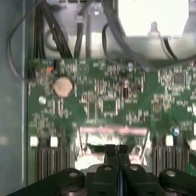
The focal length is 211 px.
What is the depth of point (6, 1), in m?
0.185
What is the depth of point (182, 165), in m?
0.216
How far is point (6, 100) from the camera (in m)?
0.186
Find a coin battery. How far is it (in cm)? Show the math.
Position in the image: (62, 86)
Opposite edges: (54, 80), (71, 92)
Size in pixels = √((71 - 54)² + (92 - 80)²) = 21 px
Physical size ≈ 2.2 cm
Distance from the camera = focal length · physical size / size in pixels = 211 · 2.2 / 21 = 22.1 cm
